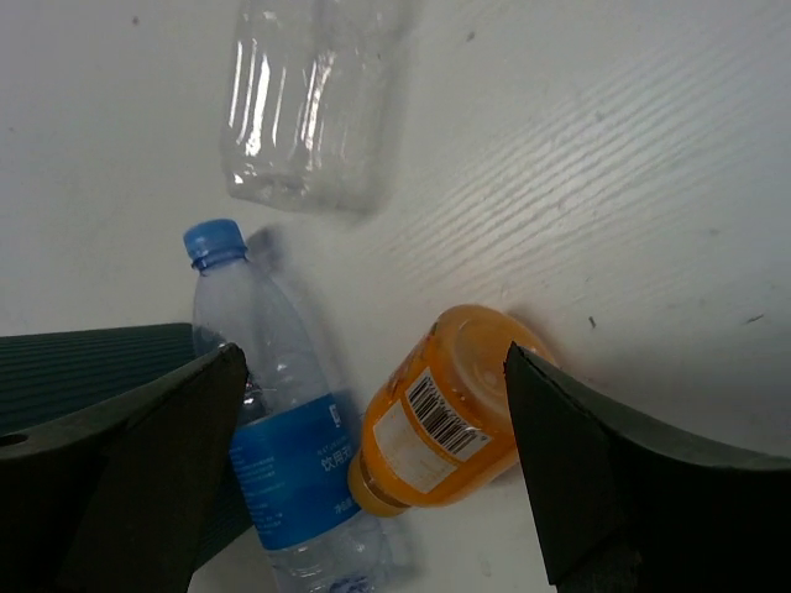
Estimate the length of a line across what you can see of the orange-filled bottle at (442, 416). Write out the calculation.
Physical span ≈ 5.8 cm
Endpoints: (392, 376), (507, 468)
Apparent span = √((507 - 392)² + (468 - 376)²) = 147 px
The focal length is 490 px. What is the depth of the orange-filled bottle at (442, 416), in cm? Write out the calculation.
Distance from the camera = focal length · physical span / apparent span = 490 · 5.8 / 147 = 19.3 cm
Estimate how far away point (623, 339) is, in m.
0.211
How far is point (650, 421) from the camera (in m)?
0.089
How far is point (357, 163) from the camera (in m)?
0.269
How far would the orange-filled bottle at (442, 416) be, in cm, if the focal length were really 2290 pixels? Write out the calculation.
Distance from the camera = focal length · physical span / apparent span = 2290 · 5.8 / 147 = 90.4 cm
